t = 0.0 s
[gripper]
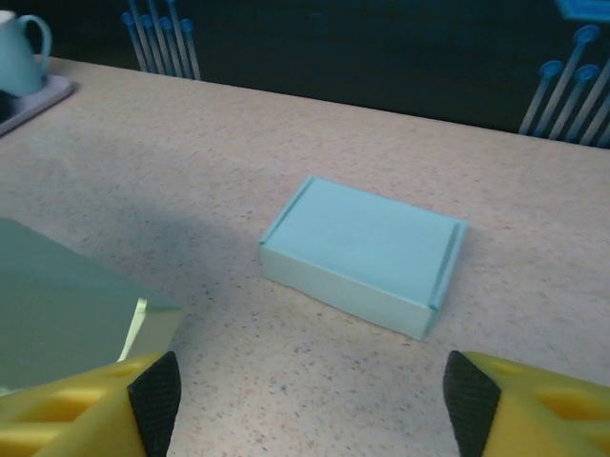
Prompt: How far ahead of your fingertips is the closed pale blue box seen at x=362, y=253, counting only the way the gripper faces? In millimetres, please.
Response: approximately 199 mm

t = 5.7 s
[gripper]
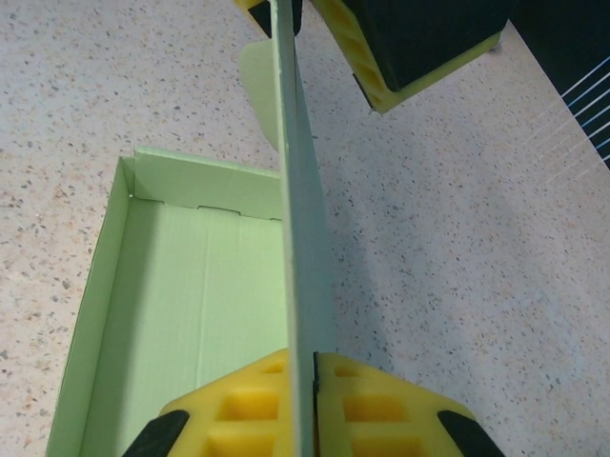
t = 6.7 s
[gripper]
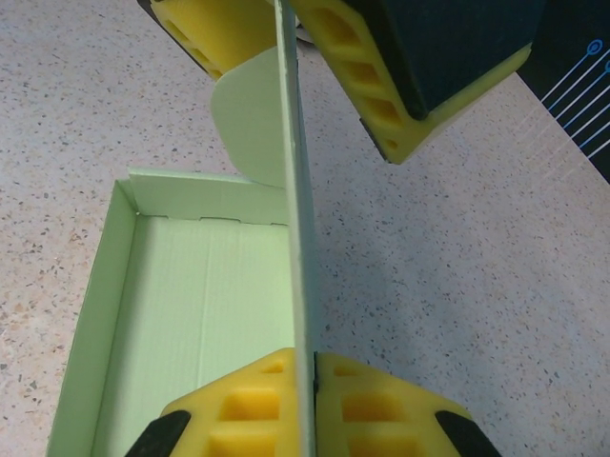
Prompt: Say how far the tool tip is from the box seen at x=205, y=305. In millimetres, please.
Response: approximately 137 mm

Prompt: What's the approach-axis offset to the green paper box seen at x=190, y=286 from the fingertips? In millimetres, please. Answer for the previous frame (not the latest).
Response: approximately 103 mm

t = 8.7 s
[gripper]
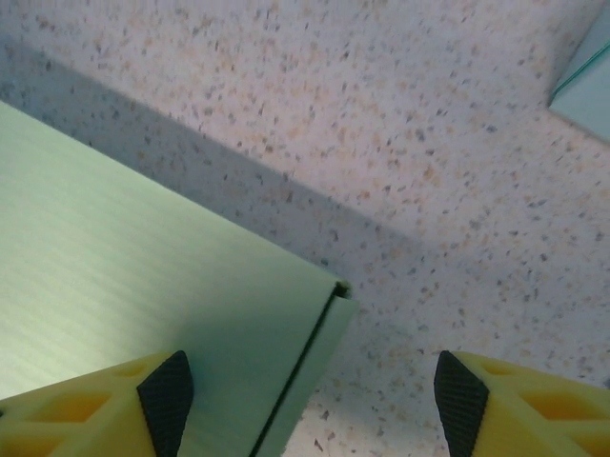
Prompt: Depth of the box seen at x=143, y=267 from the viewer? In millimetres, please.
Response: approximately 101 mm

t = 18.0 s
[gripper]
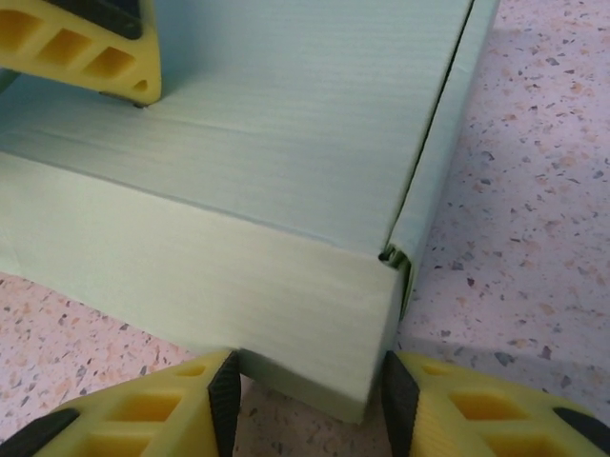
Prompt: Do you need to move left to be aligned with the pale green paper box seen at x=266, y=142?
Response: yes

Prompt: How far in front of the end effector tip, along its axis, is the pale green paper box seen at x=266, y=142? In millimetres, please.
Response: approximately 19 mm

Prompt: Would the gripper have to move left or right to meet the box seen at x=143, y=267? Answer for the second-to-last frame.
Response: left

